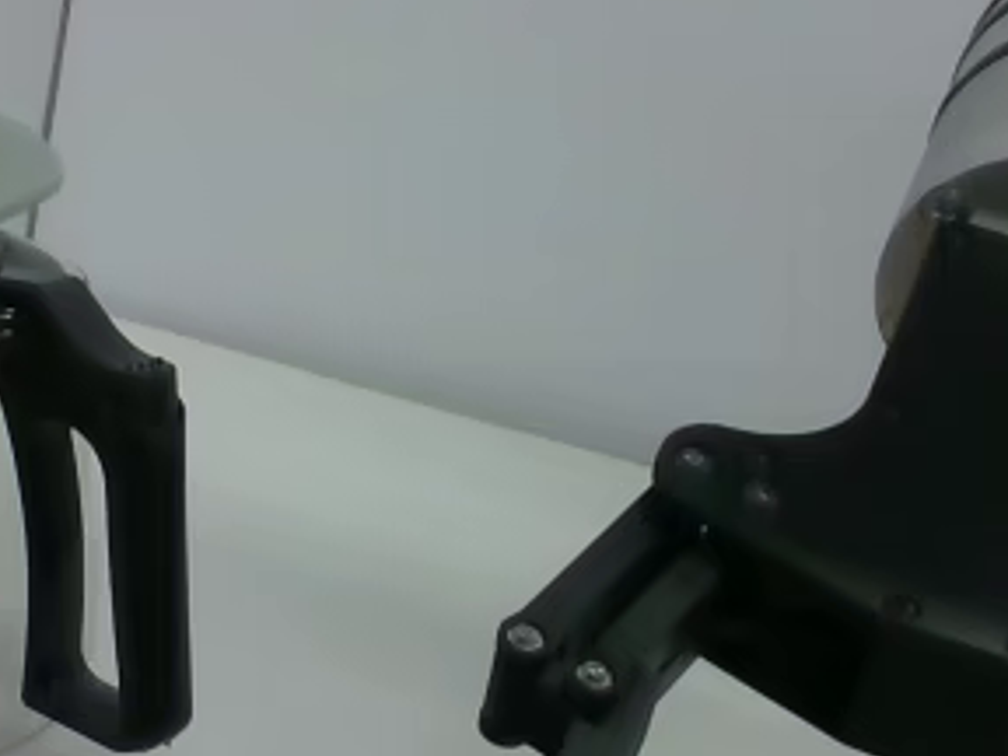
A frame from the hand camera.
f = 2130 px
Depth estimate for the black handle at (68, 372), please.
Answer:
It's 46.7cm away.
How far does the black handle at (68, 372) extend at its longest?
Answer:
10.9cm or so.
